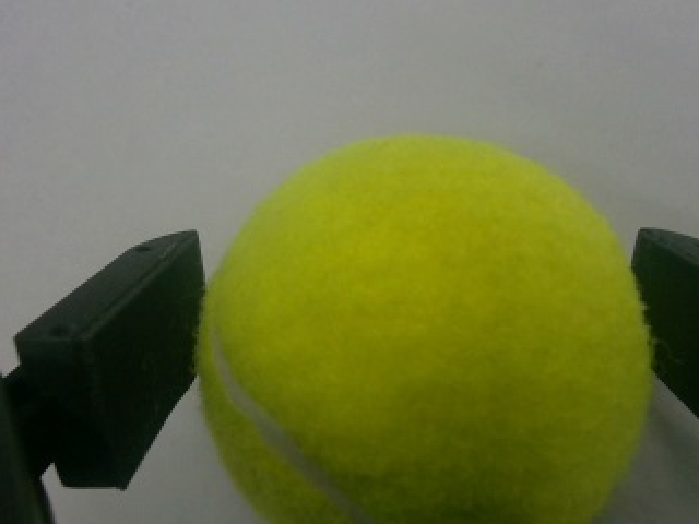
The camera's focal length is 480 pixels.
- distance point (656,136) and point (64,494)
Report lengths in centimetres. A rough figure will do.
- 17 centimetres
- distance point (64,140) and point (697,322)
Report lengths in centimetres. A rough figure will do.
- 18 centimetres
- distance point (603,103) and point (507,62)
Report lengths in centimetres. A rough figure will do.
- 3 centimetres
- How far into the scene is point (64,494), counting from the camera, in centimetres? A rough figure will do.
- 12 centimetres
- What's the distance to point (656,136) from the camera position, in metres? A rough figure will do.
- 0.11 metres
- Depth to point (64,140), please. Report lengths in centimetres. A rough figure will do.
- 16 centimetres
